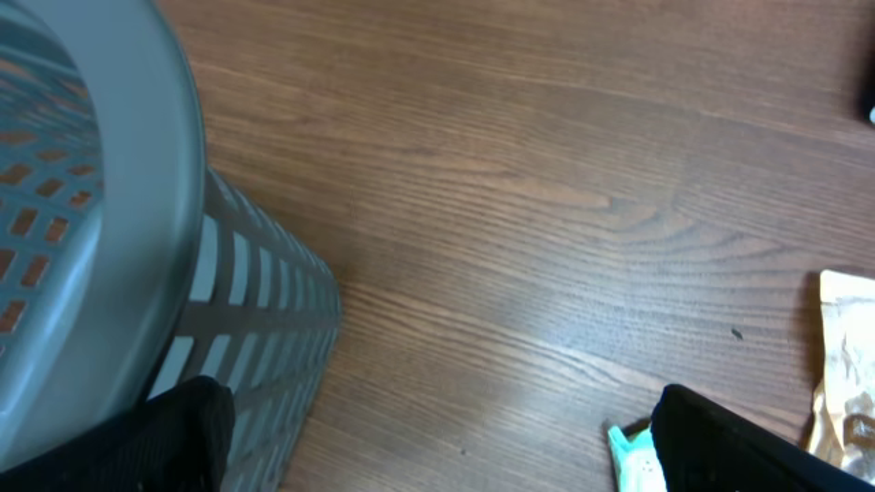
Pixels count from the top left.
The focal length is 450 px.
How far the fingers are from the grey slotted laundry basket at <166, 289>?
58 millimetres in a straight line.
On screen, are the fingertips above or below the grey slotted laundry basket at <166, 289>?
The fingertips appear below the grey slotted laundry basket at <166, 289> in the picture.
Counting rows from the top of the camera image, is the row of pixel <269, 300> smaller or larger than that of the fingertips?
The row number is smaller for pixel <269, 300>.
